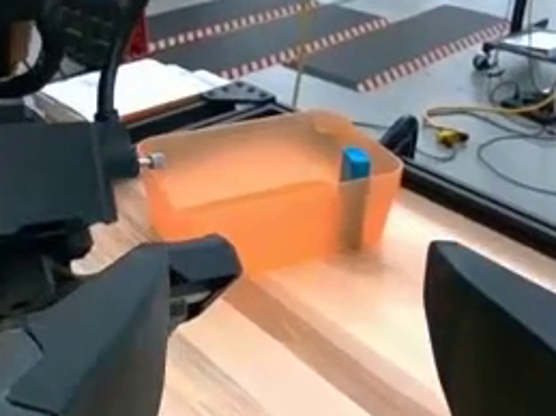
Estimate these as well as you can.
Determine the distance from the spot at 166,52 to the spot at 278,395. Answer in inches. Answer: 122.4 inches or so.
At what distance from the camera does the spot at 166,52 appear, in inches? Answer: Close to 132.3 inches.
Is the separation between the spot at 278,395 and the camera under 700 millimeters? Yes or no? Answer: Yes.
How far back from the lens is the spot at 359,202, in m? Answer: Maybe 0.533 meters.
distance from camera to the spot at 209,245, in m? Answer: Roughly 0.280 meters.
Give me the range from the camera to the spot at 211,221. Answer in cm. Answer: About 49.3 centimeters from the camera.
